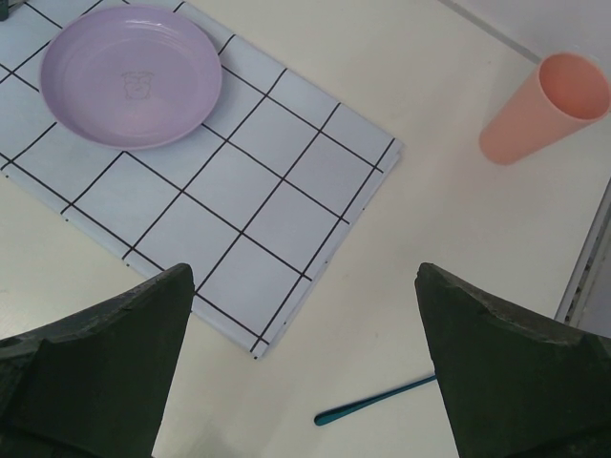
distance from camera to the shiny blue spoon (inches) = 15
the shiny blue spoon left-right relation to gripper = right
